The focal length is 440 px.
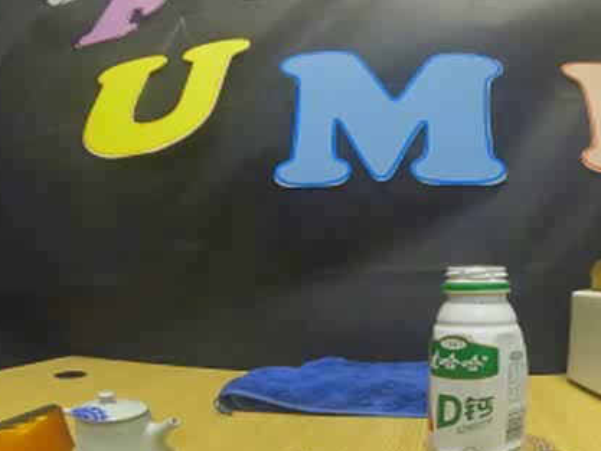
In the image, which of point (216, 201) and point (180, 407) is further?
point (216, 201)

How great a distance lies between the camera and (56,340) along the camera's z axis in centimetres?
73.2

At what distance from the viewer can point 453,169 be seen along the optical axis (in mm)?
634

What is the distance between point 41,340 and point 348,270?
63.0 cm

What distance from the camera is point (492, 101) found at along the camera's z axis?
2.083 ft

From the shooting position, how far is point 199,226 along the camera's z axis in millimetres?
731

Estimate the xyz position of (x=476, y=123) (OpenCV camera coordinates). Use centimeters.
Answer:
(26.3, -19.7, 63.6)

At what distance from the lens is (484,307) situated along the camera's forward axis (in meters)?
0.232

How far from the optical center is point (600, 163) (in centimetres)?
57.7

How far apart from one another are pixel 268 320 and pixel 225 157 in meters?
0.320

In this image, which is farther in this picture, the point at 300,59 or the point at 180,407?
the point at 300,59

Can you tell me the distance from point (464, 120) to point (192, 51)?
56.1cm

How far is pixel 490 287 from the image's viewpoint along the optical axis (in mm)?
236

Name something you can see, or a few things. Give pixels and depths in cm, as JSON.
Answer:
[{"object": "bottle", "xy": [476, 392], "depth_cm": 21.7}, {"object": "teapot", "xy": [123, 440], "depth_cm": 25.7}]

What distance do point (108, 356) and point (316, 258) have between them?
0.468 meters

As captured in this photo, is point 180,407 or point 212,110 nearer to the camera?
point 180,407

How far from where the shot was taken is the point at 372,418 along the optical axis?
1.352 ft

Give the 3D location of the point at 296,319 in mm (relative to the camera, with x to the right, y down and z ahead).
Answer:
(-8, 162, 664)
